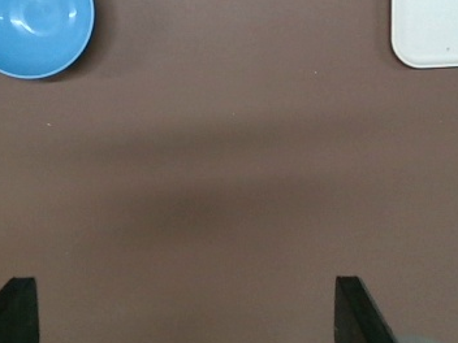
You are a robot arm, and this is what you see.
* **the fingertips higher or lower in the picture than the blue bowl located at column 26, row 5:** lower
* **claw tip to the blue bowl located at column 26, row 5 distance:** 17.5 inches
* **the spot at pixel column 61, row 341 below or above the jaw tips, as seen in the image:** below
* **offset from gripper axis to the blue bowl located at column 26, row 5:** left: 7.7 inches, up: 4.9 inches
